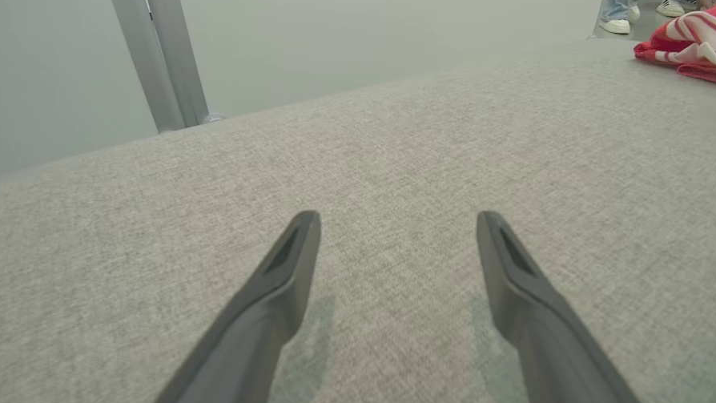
Query: Which one is farther, camera-wise: the surface at <97, 282> or the surface at <520, 275>?
Result: surface at <97, 282>
Query: Can you tell how far the surface at <676, 77> is from the camera? Answer in centimeters. Round it. Leave out the unit.
Result: 30
Query: Find the real distance, not the image one, between the surface at <575, 208> and the surface at <180, 45>. Answer in centimeters. Round it. Leave out the unit.
Result: 52
Query: Camera distance of the surface at <264, 34>? Answer in centimeters. Round it. Leave out the unit.
Result: 57
Query: How far from the camera would you say the surface at <180, 45> is? Answer in centimeters. Round it. Leave out the unit.
Result: 52
Query: Which is closer: the surface at <82, 195>, the surface at <575, 208>?
Result: surface at <575, 208>
Query: Q: distance between the surface at <264, 34> and the surface at <97, 282>? Answer in centimeters. Round it. Leave out the unit.
Result: 51
